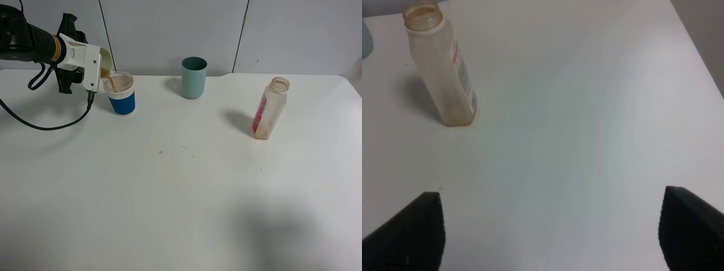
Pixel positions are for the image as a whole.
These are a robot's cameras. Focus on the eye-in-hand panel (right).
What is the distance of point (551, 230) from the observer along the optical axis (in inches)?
12.89

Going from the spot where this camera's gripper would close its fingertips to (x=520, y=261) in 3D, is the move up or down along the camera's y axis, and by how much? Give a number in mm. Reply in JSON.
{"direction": "down", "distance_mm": 82}

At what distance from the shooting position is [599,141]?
1.275 feet

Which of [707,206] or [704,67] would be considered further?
[704,67]

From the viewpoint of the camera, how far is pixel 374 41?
0.524 m

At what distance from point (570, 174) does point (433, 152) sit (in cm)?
15.9

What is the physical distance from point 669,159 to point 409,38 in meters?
0.288

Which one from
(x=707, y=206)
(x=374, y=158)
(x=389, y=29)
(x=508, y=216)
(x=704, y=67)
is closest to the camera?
(x=707, y=206)

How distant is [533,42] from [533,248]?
30.5cm

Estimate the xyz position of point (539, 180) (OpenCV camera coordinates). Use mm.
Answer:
(-3, 46, 362)

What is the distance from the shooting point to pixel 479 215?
342 mm

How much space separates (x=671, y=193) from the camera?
0.371 feet

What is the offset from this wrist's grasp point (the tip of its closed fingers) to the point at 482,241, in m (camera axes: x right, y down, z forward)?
(-0.061, 0.068, 0.206)

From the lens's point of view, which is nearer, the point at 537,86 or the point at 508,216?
the point at 508,216

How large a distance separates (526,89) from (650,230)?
0.230 m

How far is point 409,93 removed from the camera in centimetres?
45.2

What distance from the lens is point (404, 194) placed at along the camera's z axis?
0.361 m

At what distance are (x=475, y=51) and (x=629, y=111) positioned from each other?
0.239 meters

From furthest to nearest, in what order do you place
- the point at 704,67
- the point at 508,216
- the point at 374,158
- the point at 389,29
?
the point at 389,29 → the point at 704,67 → the point at 374,158 → the point at 508,216

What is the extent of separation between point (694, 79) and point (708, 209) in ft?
1.252

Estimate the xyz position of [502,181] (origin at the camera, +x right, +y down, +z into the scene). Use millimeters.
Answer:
(-42, 47, 363)

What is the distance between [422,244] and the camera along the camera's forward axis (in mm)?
98

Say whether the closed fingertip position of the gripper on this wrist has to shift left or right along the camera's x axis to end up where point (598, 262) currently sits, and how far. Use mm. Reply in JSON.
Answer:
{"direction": "right", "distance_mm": 46}

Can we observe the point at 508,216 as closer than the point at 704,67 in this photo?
Yes

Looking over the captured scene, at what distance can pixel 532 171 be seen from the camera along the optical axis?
36.9 cm

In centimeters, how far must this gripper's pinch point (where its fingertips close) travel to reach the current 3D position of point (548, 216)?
22.2

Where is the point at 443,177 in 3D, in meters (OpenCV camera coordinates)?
(-0.106, 0.043, 0.371)
